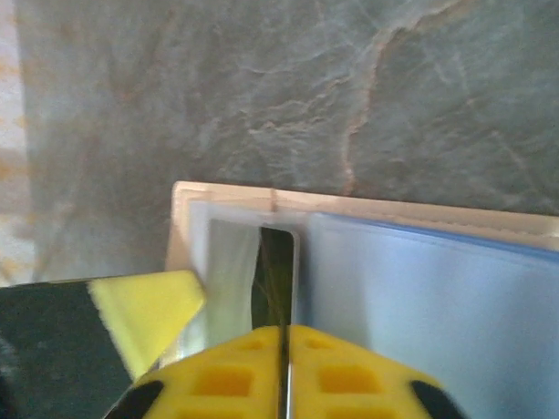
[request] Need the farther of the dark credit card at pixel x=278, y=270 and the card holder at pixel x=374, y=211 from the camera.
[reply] the dark credit card
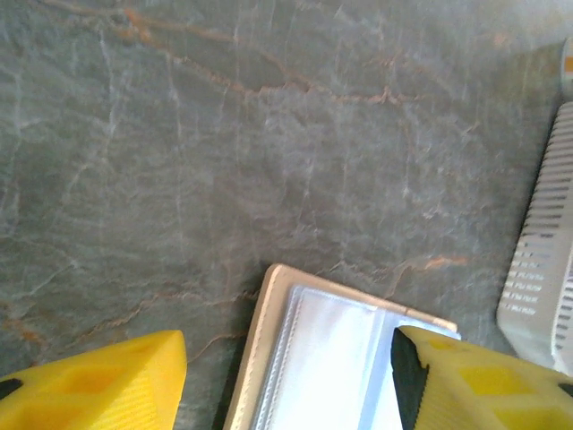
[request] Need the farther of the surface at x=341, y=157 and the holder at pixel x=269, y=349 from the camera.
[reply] the surface at x=341, y=157
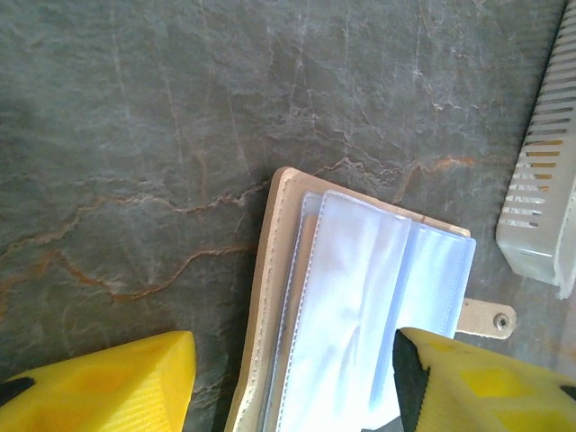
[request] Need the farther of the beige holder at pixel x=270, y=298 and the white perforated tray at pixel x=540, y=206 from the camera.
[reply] the white perforated tray
